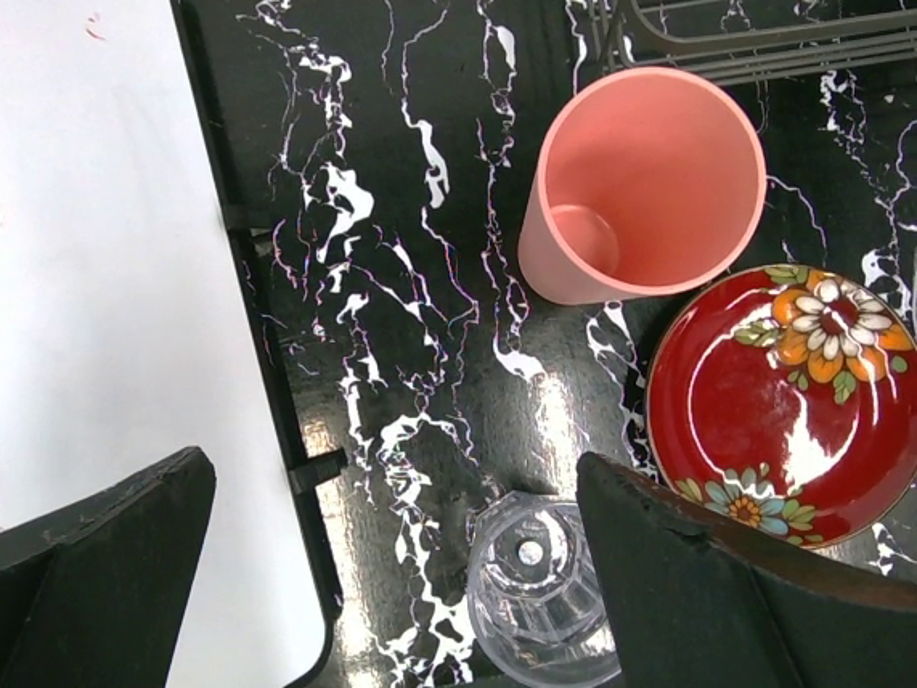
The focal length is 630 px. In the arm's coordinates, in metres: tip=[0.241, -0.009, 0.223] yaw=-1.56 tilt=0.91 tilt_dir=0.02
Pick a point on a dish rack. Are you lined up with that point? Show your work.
Dish rack: at (686, 16)
Where the gripper would land, going straight down: (406, 429)
Error right in the image ≈ 0.164 m
Error up in the image ≈ 0.246 m
Image right, in the arm's axes = (cos(yaw), sin(yaw)) = (cos(-1.56), sin(-1.56)) = (0.011, -1.000)
Image up, in the arm's axes = (-sin(yaw), cos(yaw)) = (1.000, 0.011)
Move = error right × image right + error up × image up = 0.164 × (0.011, -1.000) + 0.246 × (1.000, 0.011) = (0.248, -0.161) m
Goal = tip + move = (0.241, -0.009) + (0.248, -0.161) = (0.489, -0.170) m
Length of the move = √(0.248² + (-0.161)²) = 0.296 m
Lined up (within 0.02 m)? 0.296 ≥ 0.02, so no
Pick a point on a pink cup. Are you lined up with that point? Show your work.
Pink cup: at (651, 177)
Where the gripper would land, going straight down: (406, 429)
Error right in the image ≈ 0.117 m
Error up in the image ≈ 0.125 m
Image right, in the arm's axes = (cos(yaw), sin(yaw)) = (cos(-1.56), sin(-1.56)) = (0.011, -1.000)
Image up, in the arm's axes = (-sin(yaw), cos(yaw)) = (1.000, 0.011)
Move = error right × image right + error up × image up = 0.117 × (0.011, -1.000) + 0.125 × (1.000, 0.011) = (0.126, -0.116) m
Goal = tip + move = (0.241, -0.009) + (0.126, -0.116) = (0.367, -0.125) m
Length of the move = √(0.126² + (-0.116)²) = 0.171 m
Lined up (within 0.02 m)? 0.171 ≥ 0.02, so no
